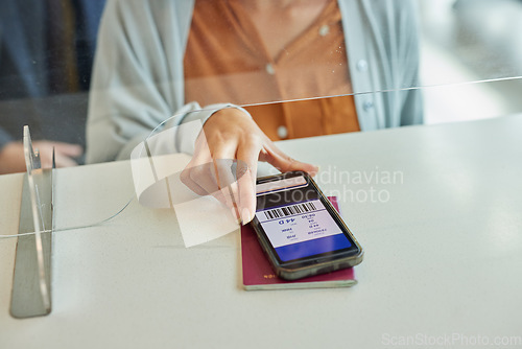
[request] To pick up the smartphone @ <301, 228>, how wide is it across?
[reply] Roughly 6.7 cm.
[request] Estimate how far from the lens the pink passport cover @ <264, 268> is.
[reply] Roughly 65.7 cm.
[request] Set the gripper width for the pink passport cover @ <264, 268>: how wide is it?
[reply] Roughly 9.0 cm.
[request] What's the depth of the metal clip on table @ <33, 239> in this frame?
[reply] Roughly 70.6 cm.
